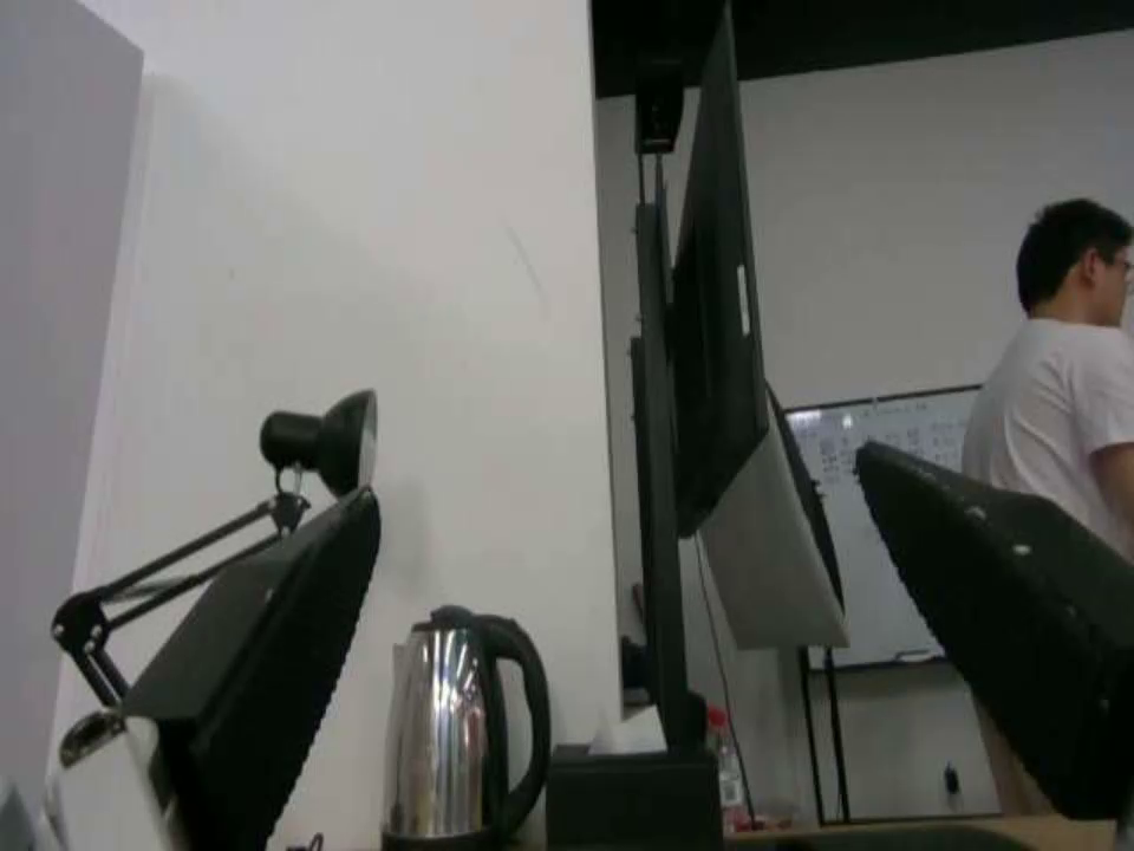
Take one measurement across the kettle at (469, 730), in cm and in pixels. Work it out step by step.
True size ≈ 20.3 cm
Edge pixels: (387, 727), (549, 733)
Size in the image = √((549 - 387)² + (733 - 727)²) = 162 px
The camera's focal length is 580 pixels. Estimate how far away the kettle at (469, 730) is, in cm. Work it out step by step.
Distance from the camera = focal length × true size / size in the image = 580 × 20.3 / 162 = 72.7 cm
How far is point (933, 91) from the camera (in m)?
2.782
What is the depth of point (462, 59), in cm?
96.3
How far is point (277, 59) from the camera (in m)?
0.994
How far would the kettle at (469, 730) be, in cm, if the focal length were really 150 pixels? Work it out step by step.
Distance from the camera = focal length × true size / size in the image = 150 × 20.3 / 162 = 18.8 cm
